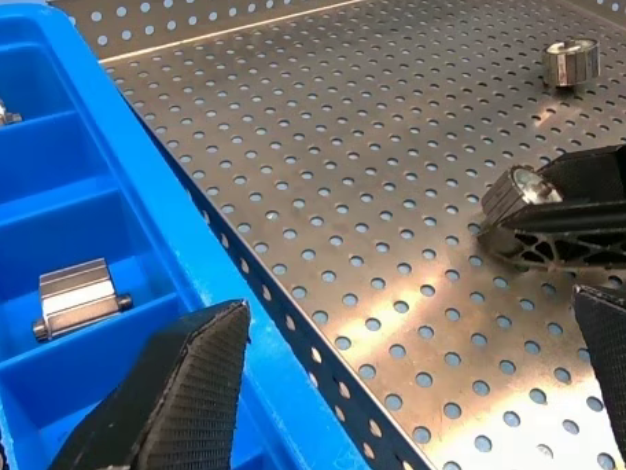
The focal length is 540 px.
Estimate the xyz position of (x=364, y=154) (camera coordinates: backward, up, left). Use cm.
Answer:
(-32.7, 4.9, -3.2)

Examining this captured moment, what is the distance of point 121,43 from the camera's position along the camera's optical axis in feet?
1.270

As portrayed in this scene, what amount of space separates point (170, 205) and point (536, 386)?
0.537 ft

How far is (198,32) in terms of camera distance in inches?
16.35

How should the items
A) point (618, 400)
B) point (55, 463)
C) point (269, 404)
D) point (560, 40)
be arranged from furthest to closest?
point (560, 40) → point (269, 404) → point (618, 400) → point (55, 463)

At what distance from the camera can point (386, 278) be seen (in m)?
0.260

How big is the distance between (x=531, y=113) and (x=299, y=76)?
0.537 ft

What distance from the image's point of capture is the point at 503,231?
248mm

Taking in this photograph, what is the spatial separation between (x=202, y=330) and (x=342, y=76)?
0.326 metres

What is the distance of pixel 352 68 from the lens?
0.395 meters

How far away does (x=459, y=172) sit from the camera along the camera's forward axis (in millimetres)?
316

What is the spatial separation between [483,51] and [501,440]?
312mm

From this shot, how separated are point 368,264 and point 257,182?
8.4 centimetres

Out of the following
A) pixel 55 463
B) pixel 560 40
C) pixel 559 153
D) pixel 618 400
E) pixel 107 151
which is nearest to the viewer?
pixel 55 463

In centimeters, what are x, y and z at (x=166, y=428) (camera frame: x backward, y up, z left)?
(-6.9, -2.4, 1.8)

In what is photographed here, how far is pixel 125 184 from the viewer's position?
184 millimetres

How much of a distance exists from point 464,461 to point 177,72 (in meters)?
0.304

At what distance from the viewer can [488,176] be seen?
0.314 meters

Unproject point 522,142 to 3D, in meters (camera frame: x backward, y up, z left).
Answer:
(-0.340, 0.060, -0.136)

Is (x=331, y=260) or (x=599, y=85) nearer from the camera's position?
(x=331, y=260)

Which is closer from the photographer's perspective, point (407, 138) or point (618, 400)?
point (618, 400)

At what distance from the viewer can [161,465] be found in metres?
0.068

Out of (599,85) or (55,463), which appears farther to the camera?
(599,85)
